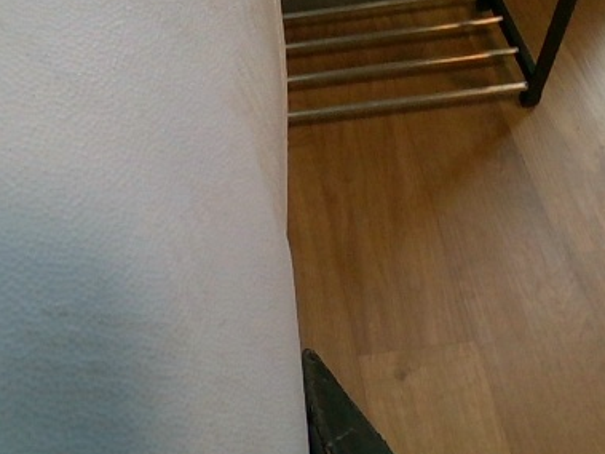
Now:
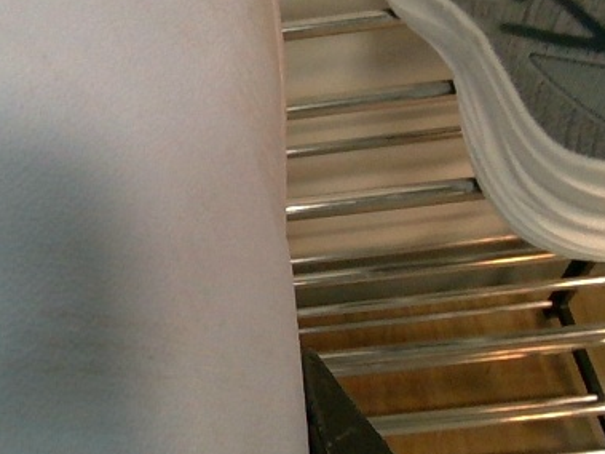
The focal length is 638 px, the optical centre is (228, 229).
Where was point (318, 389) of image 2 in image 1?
on the gripper
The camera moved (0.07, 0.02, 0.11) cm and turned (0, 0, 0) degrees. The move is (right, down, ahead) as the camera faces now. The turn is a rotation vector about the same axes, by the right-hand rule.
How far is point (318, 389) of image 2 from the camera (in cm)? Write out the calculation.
Match in image 1: it moves with the camera, so can't triangulate
Depth ≈ 7.9 cm
